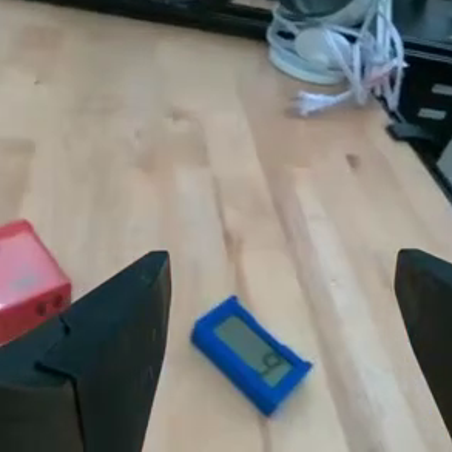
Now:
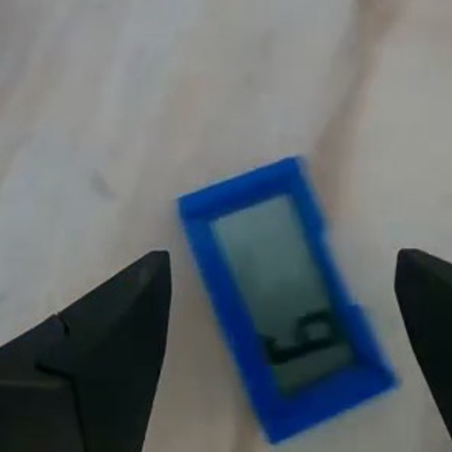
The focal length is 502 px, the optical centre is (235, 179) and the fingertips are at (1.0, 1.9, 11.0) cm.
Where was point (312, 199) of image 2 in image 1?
[246, 311]
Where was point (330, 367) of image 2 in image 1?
[285, 372]
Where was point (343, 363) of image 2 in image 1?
[288, 369]
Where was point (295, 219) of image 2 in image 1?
[243, 323]
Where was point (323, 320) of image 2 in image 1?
[272, 355]
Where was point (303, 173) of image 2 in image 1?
[238, 302]
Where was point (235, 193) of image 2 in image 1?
[216, 315]
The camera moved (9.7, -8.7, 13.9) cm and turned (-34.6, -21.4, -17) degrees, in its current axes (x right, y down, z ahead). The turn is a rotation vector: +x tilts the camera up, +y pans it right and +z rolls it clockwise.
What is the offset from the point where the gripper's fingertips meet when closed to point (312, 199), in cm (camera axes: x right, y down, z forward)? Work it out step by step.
In image 1: (246, 311)
Lens distortion: small
Corrected for the turn = (246, 311) rotated by (34.6, 21.4, 17) degrees = (455, 26)
Shift in y = 26 - 199 = -173 px
Pixels from centre = 26 - 179 = -153 px
Depth = (focal length · move down - pixels from centre · move ahead) / shift = (502 · (-8.7) - (-153) · 13.9) / (-173) = (-4367.4 - (-2126.7)) / (-173) = -2240.7 / (-173) = 13.0 cm
Right of the camera = (x - centre x) · depth / focal length = (312 - 235) · 13.0 / 502 = 2.0 cm
Down from the camera = (y - centre y) · depth / focal length = (199 - 179) · 13.0 / 502 = 0.5 cm
From the fingertips = (right, down, depth) - fingertips = (2.0, 0.5, 13.0) - (1.0, 1.9, 11.0) = (1.0, -1.4, 2.0) cm
Between the fingers? no
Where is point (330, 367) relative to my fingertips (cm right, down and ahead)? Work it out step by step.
In image 1: (285, 372)
Lens distortion: small
Corrected for the turn = (285, 372) rotated by (34.6, 21.4, 17) degrees = (469, 99)
Shift in y = 99 - 367 = -268 px
Pixels from centre = 99 - 179 = -80 px
Depth = (focal length · move down - pixels from centre · move ahead) / shift = (502 · (-8.7) - (-80) · 13.9) / (-268) = (-4367.4 - (-1112)) / (-268) = -3255.4 / (-268) = 12.1 cm
Right of the camera = (x - centre x) · depth / focal length = (330 - 235) · 12.1 / 502 = 2.3 cm
Down from the camera = (y - centre y) · depth / focal length = (367 - 179) · 12.1 / 502 = 4.5 cm
From the fingertips = (right, down, depth) - fingertips = (2.3, 4.5, 12.1) - (1.0, 1.9, 11.0) = (1.3, 2.6, 1.1) cm
Between the fingers? no
